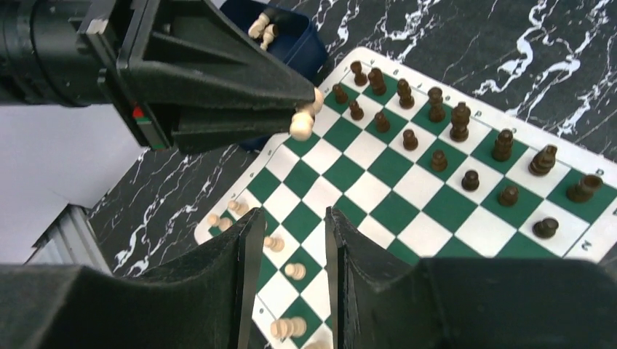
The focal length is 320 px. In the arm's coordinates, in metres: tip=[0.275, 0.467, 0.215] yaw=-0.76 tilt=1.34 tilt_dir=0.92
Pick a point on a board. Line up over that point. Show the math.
Board: pixel (350, 170)
Where the gripper would land: (379, 271)
Gap right in the image ≈ -0.021 m
Gap up in the image ≈ 0.112 m
Image right, in the arm's axes = (cos(yaw), sin(yaw)) = (cos(-0.76), sin(-0.76)) = (0.725, -0.689)
Image up, in the arm's axes = (-sin(yaw), cos(yaw)) = (0.689, 0.725)
Move = gap right × image right + gap up × image up = -0.021 × (0.725, -0.689) + 0.112 × (0.689, 0.725) = (0.062, 0.096) m
New position = tip + move = (0.275, 0.467) + (0.062, 0.096) = (0.337, 0.563) m
Distance to move = √(0.062² + 0.096²) = 0.114 m
Lined up before the move (within 0.02 m)? 0.114 ≥ 0.02, so no
